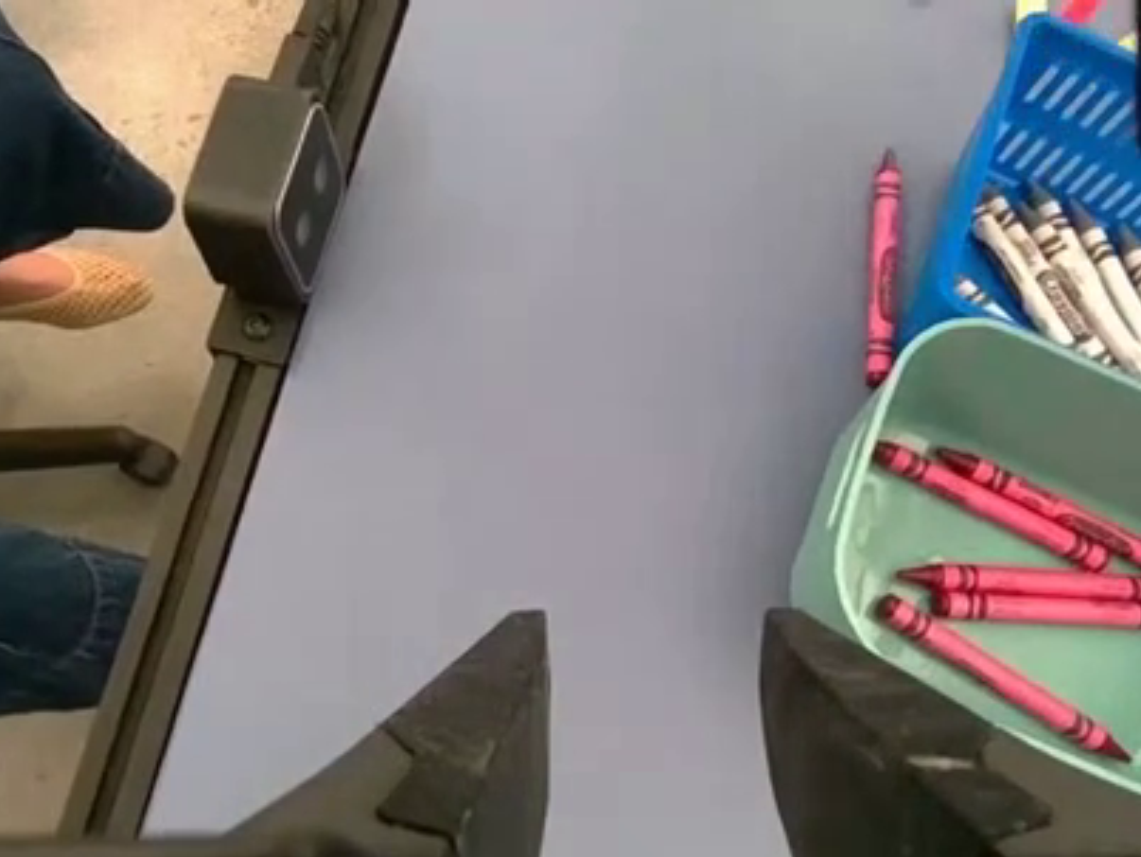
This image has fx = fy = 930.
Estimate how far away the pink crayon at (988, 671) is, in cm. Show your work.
True size ≈ 9.3 cm
Endpoints: (877, 601), (1129, 760)
Apparent size = sqrt((1129 - 877)^2 + (760 - 601)^2) = 298 px
Depth = focal length * true size / apparent size = 930 * 9.3 / 298 = 29.0 cm
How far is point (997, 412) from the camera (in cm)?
28.5
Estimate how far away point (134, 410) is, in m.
1.046
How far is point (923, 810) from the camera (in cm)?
6.8
